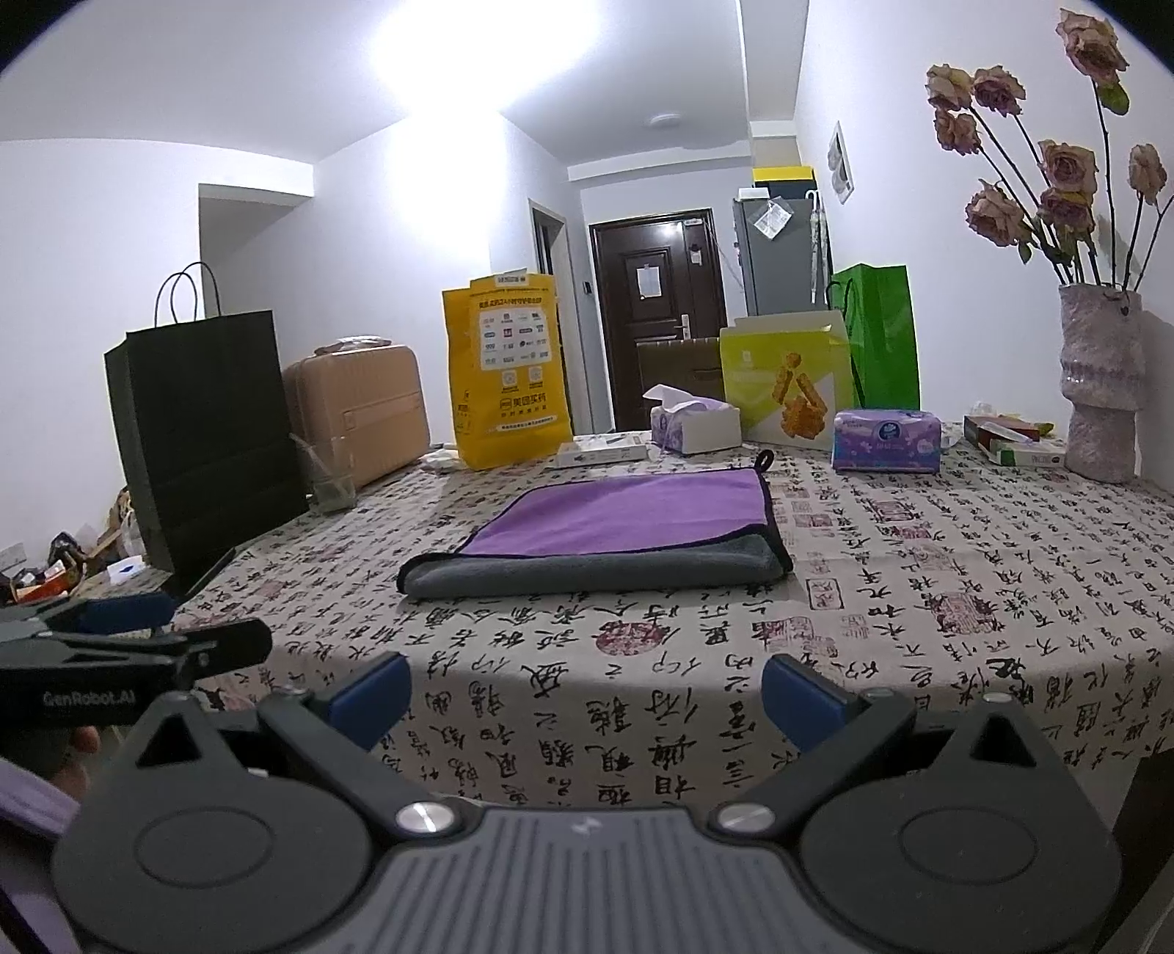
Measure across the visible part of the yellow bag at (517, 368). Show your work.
Real span ≈ 18.9 cm
Edge pixels: (449, 376), (561, 363)
Span in pixels = √((561 − 449)² + (376 − 363)²) = 113 px
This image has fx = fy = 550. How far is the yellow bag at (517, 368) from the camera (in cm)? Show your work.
Depth = focal length × real span / span in pixels = 550 × 18.9 / 113 = 92.0 cm
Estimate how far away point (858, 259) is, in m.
2.10
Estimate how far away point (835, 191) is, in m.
2.21
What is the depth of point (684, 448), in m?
0.77
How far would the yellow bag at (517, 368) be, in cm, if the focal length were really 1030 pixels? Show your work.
Depth = focal length × real span / span in pixels = 1030 × 18.9 / 113 = 172.3 cm
